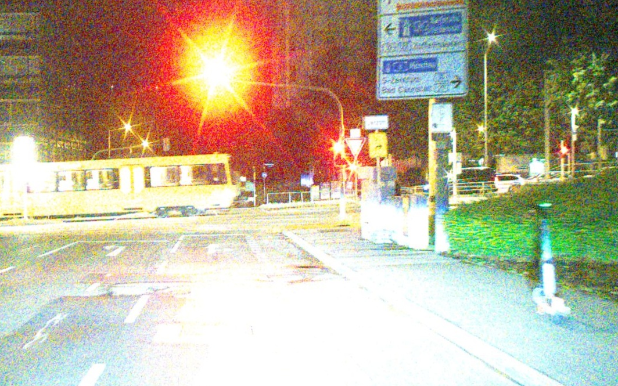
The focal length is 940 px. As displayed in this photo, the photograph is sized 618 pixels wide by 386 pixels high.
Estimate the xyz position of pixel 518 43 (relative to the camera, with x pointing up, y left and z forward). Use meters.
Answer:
(11.86, -17.37, 78.81)

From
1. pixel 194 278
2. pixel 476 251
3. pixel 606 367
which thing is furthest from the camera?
pixel 476 251

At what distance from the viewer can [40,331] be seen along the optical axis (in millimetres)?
10545

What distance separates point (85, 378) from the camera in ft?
25.0

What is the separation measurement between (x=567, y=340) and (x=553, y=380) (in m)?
2.28

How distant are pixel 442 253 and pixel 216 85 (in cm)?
1921

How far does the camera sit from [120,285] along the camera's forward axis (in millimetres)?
15254

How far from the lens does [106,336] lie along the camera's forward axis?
9.79 meters

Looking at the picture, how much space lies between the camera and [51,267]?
19020mm

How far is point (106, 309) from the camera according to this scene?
40.1ft

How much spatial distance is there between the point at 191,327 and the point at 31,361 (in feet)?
8.31

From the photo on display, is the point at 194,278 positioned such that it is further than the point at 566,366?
Yes

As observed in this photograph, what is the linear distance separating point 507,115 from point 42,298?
6826 cm

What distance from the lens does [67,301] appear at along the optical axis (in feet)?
43.4

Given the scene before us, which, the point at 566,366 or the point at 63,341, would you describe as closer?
the point at 566,366

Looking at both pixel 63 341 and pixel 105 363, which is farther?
pixel 63 341

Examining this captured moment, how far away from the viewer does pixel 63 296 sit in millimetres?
13751

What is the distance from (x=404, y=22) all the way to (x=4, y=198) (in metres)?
40.1

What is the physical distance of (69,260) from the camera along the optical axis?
20745 millimetres

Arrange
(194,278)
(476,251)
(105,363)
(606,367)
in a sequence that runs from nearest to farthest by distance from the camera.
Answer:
(606,367) < (105,363) < (194,278) < (476,251)

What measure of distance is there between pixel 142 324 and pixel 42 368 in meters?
2.81

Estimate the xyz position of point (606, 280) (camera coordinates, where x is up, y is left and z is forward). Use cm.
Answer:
(-112, -398, 1284)

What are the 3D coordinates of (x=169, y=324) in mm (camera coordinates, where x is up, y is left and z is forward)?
(-1465, 1627, 10909)
